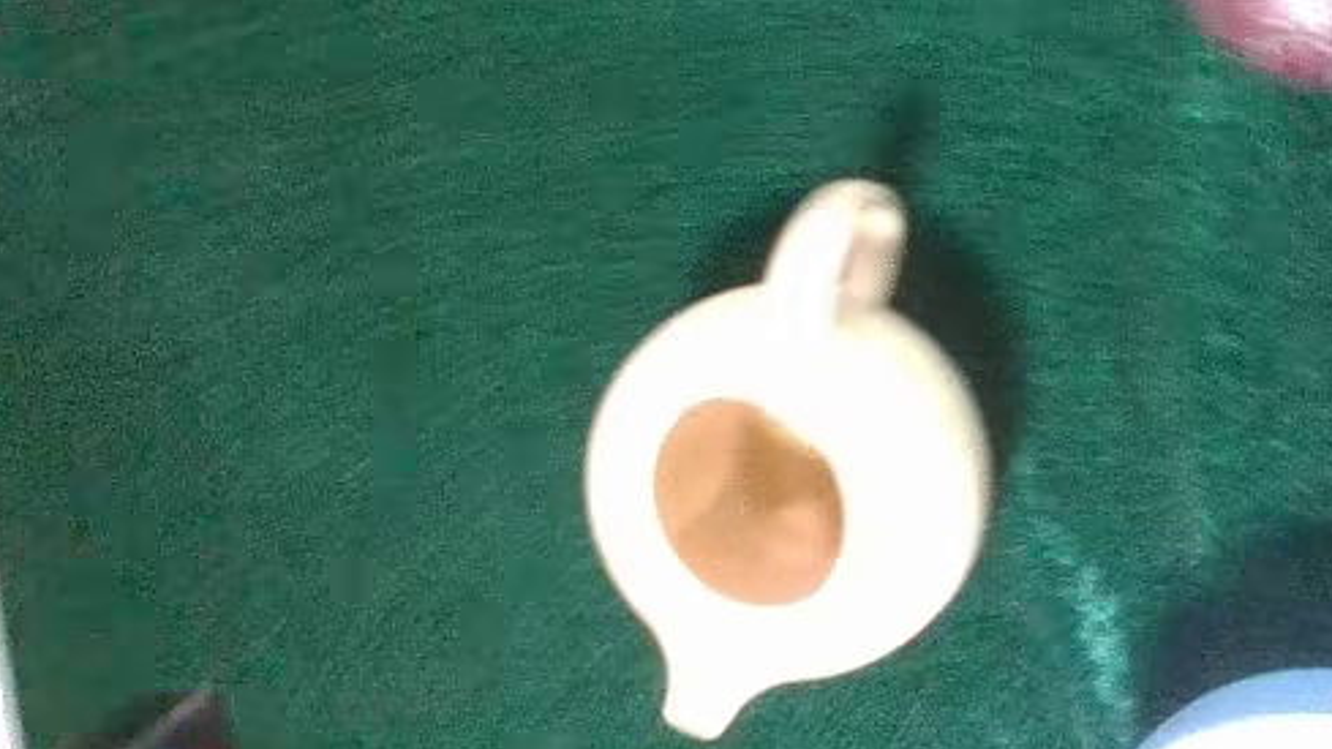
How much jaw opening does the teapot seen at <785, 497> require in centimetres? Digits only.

9.1

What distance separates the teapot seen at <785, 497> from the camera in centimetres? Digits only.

36.2

